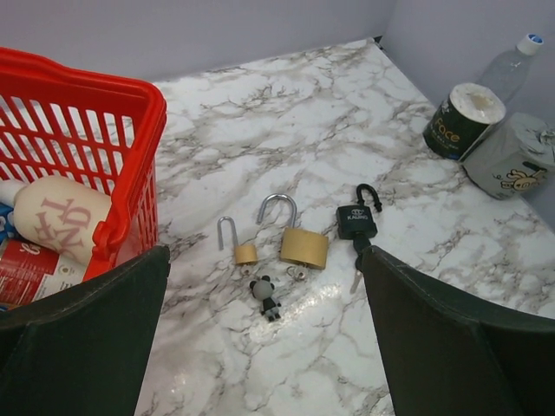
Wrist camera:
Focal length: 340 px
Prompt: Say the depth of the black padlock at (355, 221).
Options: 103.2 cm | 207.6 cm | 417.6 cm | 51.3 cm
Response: 51.3 cm

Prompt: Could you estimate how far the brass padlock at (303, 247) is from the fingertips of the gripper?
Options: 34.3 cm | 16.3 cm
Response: 34.3 cm

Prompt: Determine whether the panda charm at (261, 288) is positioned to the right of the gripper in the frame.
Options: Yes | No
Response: No

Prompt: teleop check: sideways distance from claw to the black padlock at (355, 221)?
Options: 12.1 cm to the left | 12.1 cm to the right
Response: 12.1 cm to the right

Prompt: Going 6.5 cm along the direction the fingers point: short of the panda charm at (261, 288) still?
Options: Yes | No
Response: Yes

